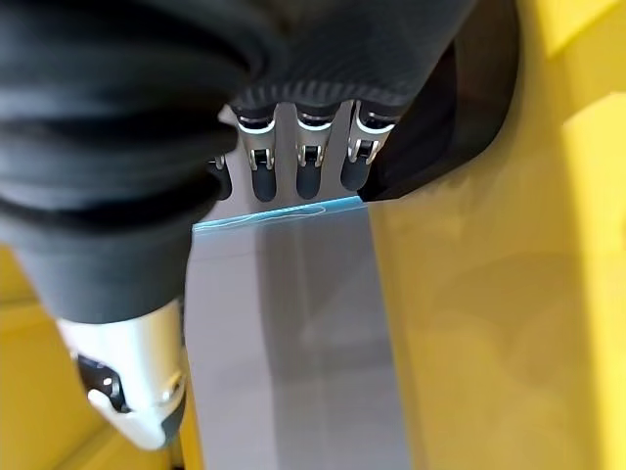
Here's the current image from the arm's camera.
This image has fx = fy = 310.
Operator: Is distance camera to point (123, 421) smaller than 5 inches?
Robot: Yes
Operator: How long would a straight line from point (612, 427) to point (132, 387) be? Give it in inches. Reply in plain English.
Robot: Around 10.0 inches.
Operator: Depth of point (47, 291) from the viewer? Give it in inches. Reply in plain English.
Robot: I'd estimate 2.5 inches.
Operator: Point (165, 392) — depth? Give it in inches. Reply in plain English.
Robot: Point (165, 392) sits about 3.3 inches away.
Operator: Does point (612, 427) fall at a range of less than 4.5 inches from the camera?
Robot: No
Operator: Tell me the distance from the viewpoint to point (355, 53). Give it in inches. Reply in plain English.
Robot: Roughly 2.7 inches.
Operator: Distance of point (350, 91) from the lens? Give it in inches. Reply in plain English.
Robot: It's roughly 3.1 inches from the lens.
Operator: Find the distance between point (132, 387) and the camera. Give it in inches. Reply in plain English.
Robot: I'd say 3.1 inches.
